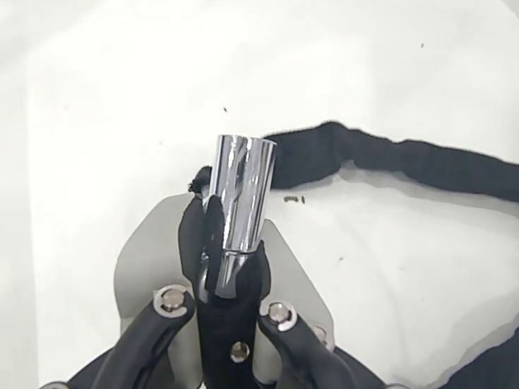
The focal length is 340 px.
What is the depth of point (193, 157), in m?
0.206
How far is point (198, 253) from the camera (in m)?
0.107
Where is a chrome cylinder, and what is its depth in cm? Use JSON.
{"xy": [243, 162], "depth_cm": 10.9}
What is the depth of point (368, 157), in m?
0.185
